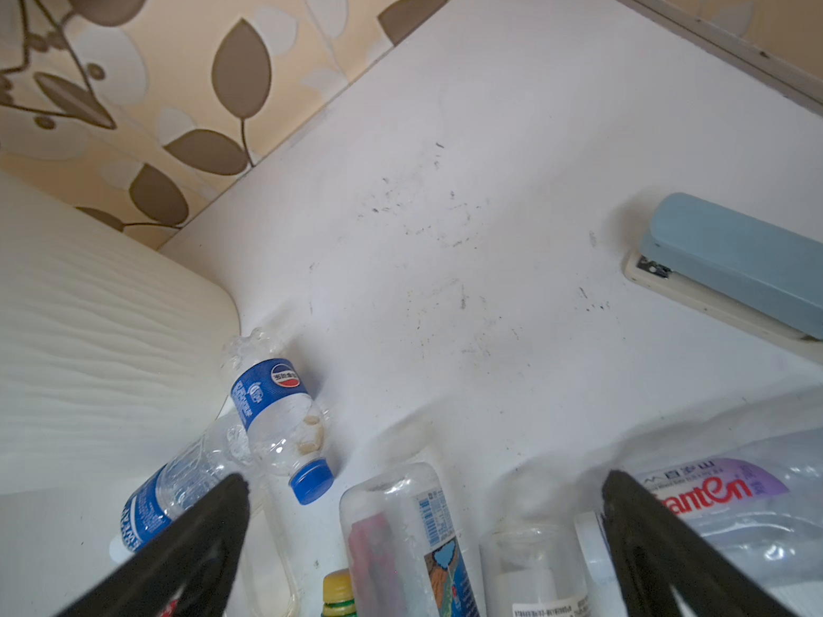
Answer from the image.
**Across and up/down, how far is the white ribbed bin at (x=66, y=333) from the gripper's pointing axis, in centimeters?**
left by 26.4 cm, then down by 5.4 cm

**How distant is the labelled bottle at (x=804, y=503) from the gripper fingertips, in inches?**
7.5 in

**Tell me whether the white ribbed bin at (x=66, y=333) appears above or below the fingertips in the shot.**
above

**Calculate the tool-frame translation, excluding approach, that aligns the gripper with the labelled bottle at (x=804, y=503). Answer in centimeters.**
right by 17.3 cm, then down by 6.5 cm

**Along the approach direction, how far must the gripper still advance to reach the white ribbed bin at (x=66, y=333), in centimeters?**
15.7 cm

